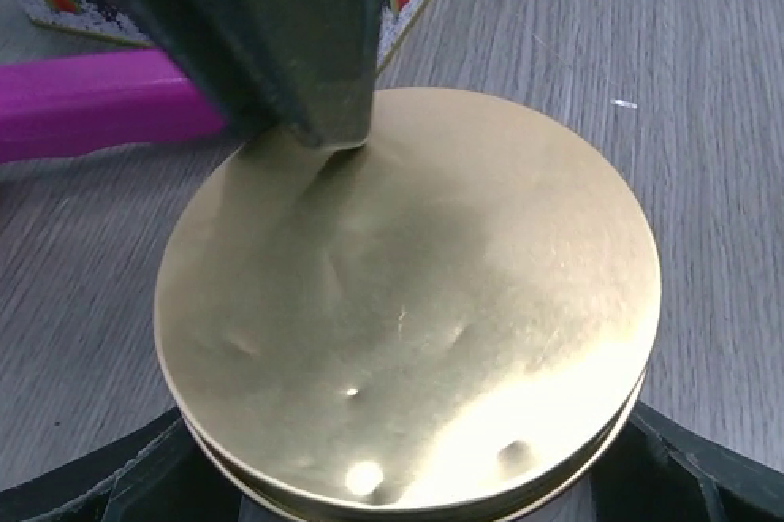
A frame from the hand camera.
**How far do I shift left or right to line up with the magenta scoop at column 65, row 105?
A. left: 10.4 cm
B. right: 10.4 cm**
A

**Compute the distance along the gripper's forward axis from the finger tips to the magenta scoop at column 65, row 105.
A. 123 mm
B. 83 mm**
B

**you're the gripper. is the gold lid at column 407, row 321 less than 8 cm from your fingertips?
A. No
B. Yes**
B

